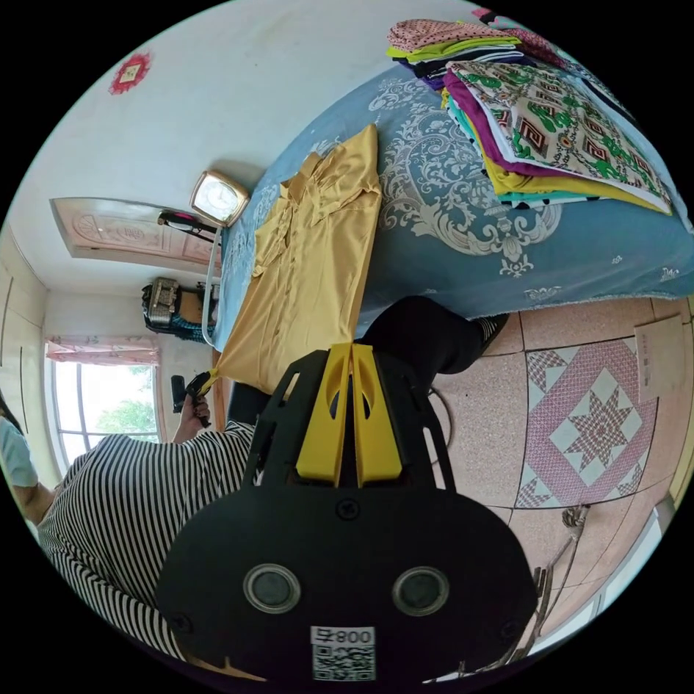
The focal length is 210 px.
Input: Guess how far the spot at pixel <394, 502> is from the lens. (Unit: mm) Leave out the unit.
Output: 45
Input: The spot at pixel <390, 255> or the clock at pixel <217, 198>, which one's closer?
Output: spot at pixel <390, 255>
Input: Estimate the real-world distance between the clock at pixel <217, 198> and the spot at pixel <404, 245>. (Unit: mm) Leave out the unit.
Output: 1719
